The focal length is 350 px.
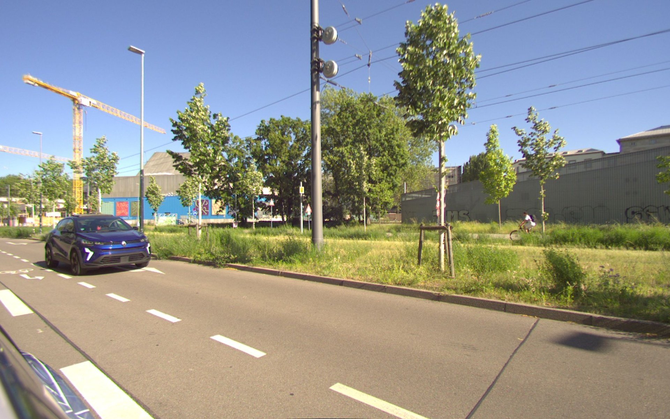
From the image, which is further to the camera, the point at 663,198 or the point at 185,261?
the point at 663,198

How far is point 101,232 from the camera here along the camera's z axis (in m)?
10.5

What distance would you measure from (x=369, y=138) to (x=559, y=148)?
26866 millimetres

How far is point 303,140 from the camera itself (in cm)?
5110

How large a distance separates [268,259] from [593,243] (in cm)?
1157

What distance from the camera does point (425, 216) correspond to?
4190cm

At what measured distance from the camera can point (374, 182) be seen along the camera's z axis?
4018 cm

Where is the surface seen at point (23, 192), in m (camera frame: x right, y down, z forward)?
(-26.96, -1.38, 30.67)

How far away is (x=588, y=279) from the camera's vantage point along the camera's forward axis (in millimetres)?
5329

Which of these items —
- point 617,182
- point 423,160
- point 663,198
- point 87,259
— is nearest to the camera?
point 87,259

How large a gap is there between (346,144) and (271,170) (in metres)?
12.1

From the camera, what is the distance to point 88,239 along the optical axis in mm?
9624

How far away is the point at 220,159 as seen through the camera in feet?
43.8

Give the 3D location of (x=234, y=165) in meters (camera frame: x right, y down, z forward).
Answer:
(-13.29, -5.77, 48.55)

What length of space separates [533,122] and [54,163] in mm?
32979

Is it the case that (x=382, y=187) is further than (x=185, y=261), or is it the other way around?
(x=382, y=187)

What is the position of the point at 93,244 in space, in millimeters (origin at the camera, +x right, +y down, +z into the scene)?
(-6521, 978, 9609)

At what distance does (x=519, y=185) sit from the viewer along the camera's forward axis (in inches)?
1363

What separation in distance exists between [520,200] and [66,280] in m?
36.5

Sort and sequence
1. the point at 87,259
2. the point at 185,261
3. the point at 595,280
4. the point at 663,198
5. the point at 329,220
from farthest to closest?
the point at 329,220 → the point at 663,198 → the point at 185,261 → the point at 87,259 → the point at 595,280

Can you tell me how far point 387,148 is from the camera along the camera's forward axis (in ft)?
139

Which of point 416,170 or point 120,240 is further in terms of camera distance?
point 416,170

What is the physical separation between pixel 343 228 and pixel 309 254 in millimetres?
13672
